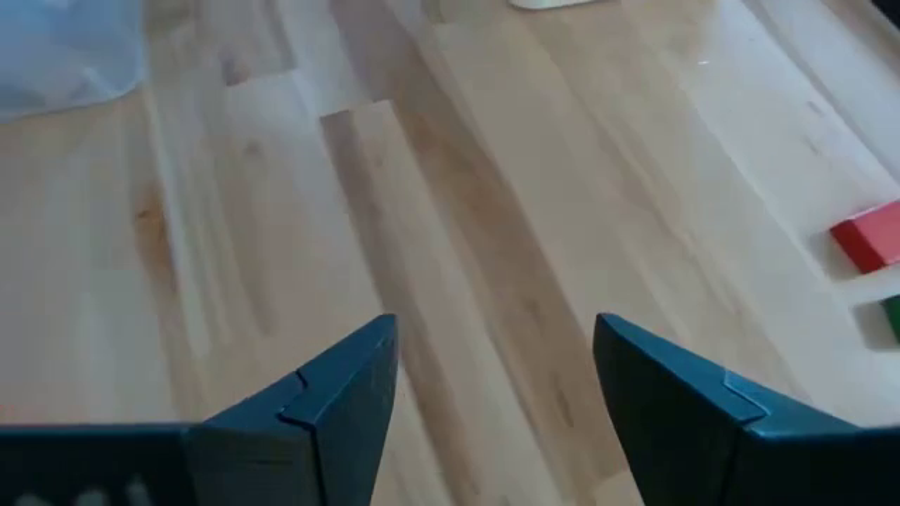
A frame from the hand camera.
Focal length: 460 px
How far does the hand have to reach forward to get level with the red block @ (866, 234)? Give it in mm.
135 millimeters
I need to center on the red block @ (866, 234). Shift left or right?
Right
